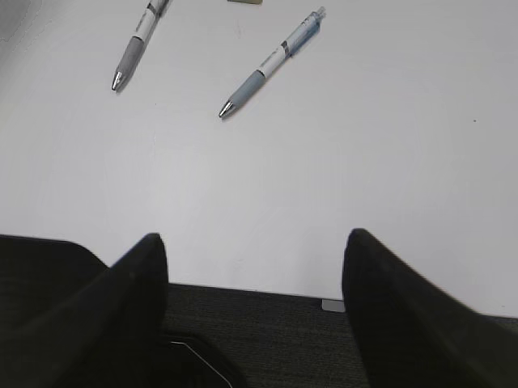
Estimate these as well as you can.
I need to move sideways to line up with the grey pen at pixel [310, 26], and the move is 55 millimetres right.
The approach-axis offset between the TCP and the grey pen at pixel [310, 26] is 288 millimetres.
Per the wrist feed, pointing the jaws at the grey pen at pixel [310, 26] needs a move up.
